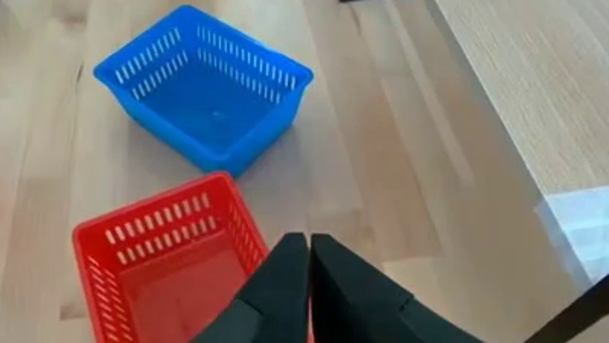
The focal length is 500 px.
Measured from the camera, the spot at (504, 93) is 0.265m away.
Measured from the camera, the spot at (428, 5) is 0.320m away.
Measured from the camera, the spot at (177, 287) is 0.337m away.
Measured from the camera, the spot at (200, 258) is 0.352m away.
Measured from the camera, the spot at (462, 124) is 0.436m away.
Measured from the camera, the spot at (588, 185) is 0.235m away.
